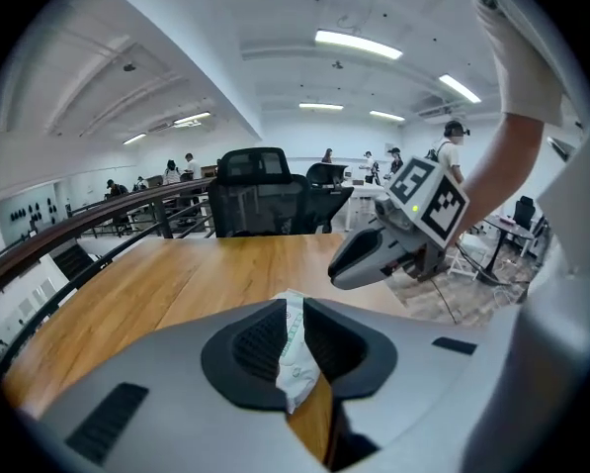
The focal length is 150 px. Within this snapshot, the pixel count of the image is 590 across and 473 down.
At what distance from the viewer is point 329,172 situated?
3.223 ft

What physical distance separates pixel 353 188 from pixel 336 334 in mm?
1261

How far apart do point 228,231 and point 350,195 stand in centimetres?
98.0

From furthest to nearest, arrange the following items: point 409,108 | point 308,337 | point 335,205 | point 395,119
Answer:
point 395,119 > point 409,108 > point 335,205 > point 308,337

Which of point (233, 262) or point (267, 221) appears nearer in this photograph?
point (233, 262)

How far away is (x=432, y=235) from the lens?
106 mm

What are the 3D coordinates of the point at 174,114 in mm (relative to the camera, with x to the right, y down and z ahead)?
(-3706, -3684, 2918)

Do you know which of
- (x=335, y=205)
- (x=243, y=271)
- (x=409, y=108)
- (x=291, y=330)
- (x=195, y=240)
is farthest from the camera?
(x=409, y=108)

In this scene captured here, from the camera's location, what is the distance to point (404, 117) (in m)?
3.842

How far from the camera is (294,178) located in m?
0.674

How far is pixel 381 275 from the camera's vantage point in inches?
6.62

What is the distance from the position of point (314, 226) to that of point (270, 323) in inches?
51.62

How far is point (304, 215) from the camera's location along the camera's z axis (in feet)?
2.466

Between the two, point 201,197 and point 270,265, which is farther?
point 201,197

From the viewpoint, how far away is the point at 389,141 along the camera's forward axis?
15.228 ft

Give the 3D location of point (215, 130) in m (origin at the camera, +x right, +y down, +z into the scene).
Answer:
(-2.688, -3.574, 3.983)

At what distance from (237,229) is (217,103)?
2357mm

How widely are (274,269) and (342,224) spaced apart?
2658 millimetres

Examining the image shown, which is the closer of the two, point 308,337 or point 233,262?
point 308,337

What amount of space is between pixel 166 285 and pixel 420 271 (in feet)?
1.825

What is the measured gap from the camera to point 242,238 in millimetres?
613

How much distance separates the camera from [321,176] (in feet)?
3.293

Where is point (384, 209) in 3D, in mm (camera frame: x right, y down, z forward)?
(117, -34, 174)
